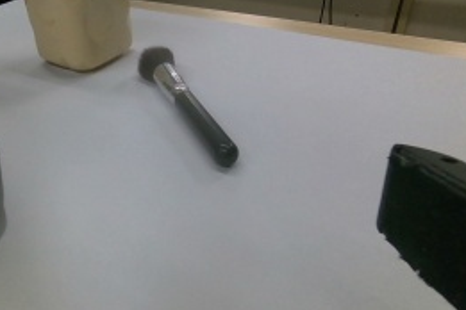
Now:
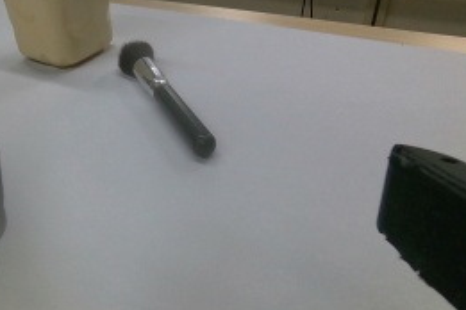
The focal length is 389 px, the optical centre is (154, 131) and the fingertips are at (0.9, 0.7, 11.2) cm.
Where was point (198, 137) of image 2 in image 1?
[220, 146]
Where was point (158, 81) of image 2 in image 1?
[178, 87]
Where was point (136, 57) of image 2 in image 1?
[156, 63]
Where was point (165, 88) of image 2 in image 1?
[186, 95]
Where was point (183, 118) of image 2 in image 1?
[204, 126]
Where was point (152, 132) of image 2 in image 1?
[172, 139]
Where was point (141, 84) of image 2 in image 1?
[161, 90]
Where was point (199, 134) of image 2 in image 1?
[221, 143]
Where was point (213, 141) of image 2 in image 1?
[235, 151]
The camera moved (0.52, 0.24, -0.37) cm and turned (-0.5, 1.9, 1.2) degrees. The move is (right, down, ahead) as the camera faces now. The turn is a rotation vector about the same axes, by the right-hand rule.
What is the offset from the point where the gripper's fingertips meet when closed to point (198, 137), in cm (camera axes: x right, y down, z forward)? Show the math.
Match in image 1: (220, 146)
Lens distortion: small
Without the rotation = (220, 146) rotated by (0.5, -1.9, -1.2) degrees = (207, 141)
Parallax in x = 207 - 198 = 9 px, too small to triangulate
Depth by eye: about 25.0 cm
Right of the camera = (x - centre x) * depth / focal length = (198 - 154) * 25.0 / 389 = 2.8 cm
Down from the camera = (y - centre y) * depth / focal length = (137 - 131) * 25.0 / 389 = 0.4 cm
Offset = (right, down, depth) - fingertips = (2.8, 0.4, 25.0) - (0.9, 0.7, 11.2) = (1.9, -0.3, 13.8) cm
Is that point where the fingertips would close? no
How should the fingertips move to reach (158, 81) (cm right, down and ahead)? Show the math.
Match in image 1: (178, 87)
Lens distortion: small
Without the rotation = (178, 87) rotated by (0.5, -1.9, -1.2) degrees = (164, 83)
Parallax in x = 164 - 158 = 6 px, too small to triangulate
Depth by eye: about 31.0 cm
Right of the camera = (x - centre x) * depth / focal length = (158 - 154) * 31.0 / 389 = 0.3 cm
Down from the camera = (y - centre y) * depth / focal length = (81 - 131) * 31.0 / 389 = -4.0 cm
Offset = (right, down, depth) - fingertips = (0.3, -4.0, 31.0) - (0.9, 0.7, 11.2) = (-0.6, -4.7, 19.8) cm
Is that point where the fingertips would close? no
